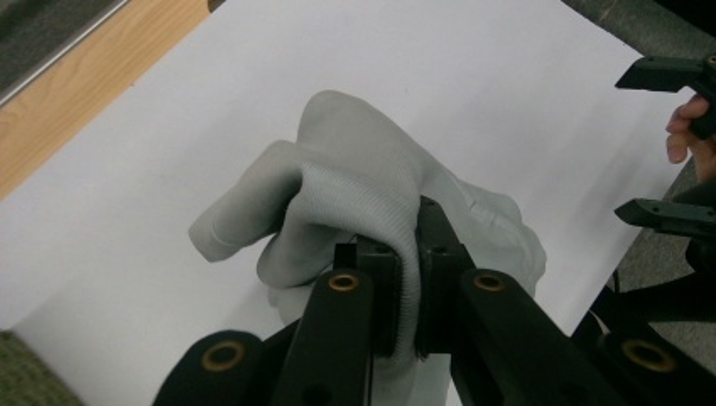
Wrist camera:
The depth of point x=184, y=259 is 34.5 cm.
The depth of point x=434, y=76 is 39.5 cm.
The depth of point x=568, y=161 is 38.1 cm.
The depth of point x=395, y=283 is 8.4 cm.
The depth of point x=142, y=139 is 36.7 cm.
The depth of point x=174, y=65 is 38.5 cm.
